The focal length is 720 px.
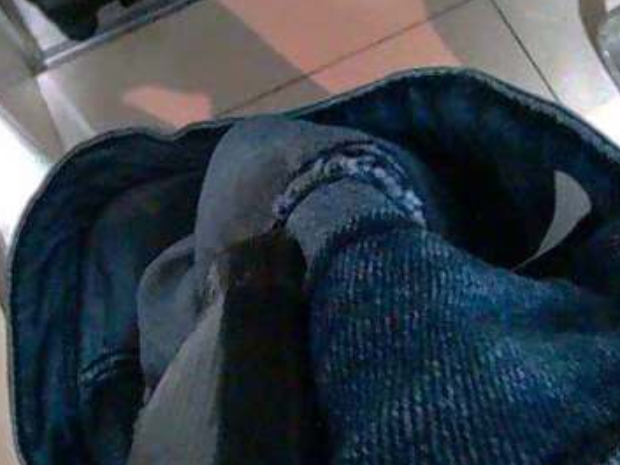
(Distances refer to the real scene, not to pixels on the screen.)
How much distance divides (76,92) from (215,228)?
76.2cm

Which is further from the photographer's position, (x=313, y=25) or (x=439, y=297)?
(x=313, y=25)

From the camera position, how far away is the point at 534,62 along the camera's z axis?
0.836 m

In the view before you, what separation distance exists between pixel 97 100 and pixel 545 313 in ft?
2.672

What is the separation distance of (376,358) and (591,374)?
0.76 inches

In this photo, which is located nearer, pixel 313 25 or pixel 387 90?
pixel 387 90

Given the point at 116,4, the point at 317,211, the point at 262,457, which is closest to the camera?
the point at 262,457

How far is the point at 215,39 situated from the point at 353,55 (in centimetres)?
16.4

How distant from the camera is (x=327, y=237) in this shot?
8.2 cm

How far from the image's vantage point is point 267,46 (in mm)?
829

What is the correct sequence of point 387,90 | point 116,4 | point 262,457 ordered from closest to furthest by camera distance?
point 262,457
point 387,90
point 116,4

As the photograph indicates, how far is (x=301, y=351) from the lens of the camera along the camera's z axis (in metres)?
0.071

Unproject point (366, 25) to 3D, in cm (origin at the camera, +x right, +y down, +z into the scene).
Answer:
(6.5, -24.2, 83.3)

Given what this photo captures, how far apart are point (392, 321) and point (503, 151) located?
0.159ft

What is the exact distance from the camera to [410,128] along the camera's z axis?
125mm

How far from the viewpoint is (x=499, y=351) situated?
6.7 cm

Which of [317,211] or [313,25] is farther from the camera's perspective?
[313,25]

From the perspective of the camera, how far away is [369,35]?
831 mm

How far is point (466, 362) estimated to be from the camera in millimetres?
65

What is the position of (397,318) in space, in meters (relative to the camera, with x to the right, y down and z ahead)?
(0.008, 0.008, 0.069)

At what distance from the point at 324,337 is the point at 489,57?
0.819 m

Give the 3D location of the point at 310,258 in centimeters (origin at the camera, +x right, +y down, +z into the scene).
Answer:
(0.0, 0.3, 8.2)

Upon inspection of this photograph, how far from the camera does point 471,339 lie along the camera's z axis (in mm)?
67
